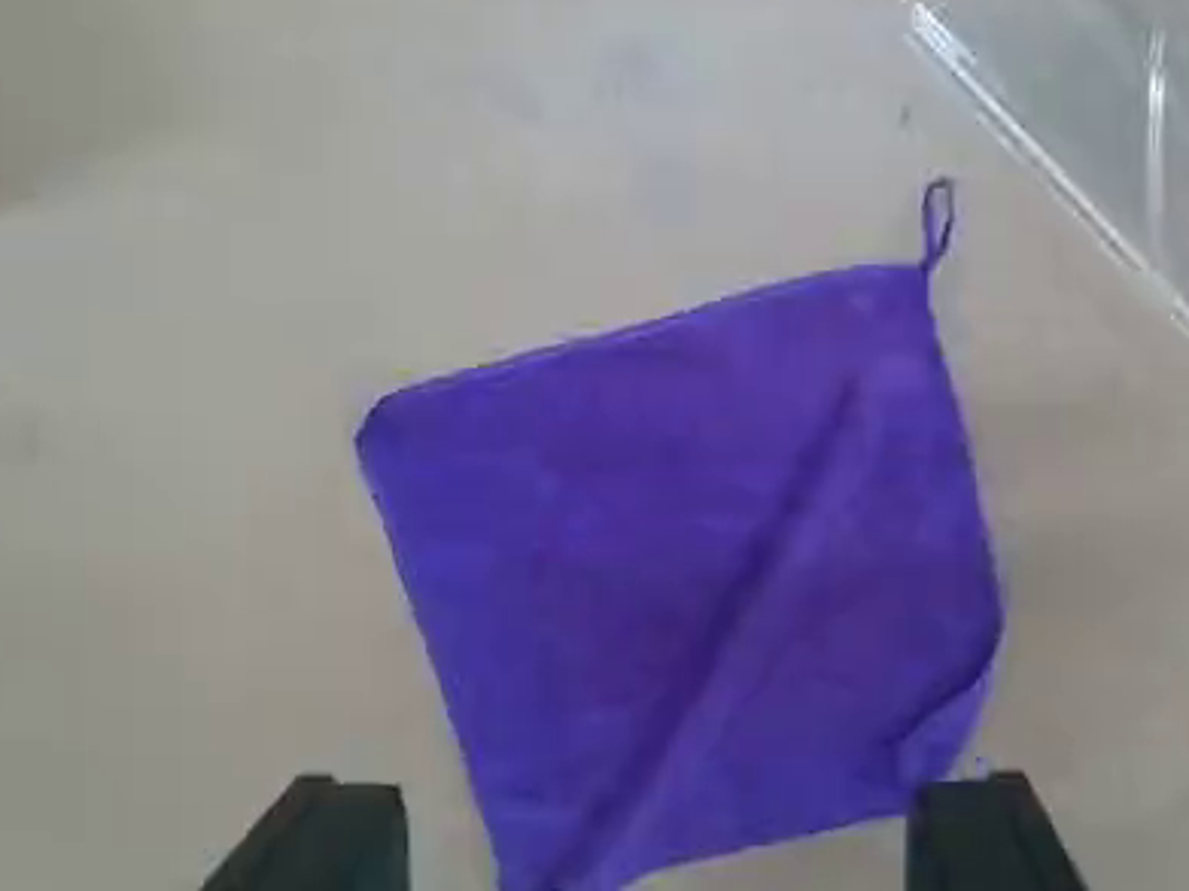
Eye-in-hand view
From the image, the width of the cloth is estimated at 11 inches.
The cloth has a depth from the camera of 23 inches.
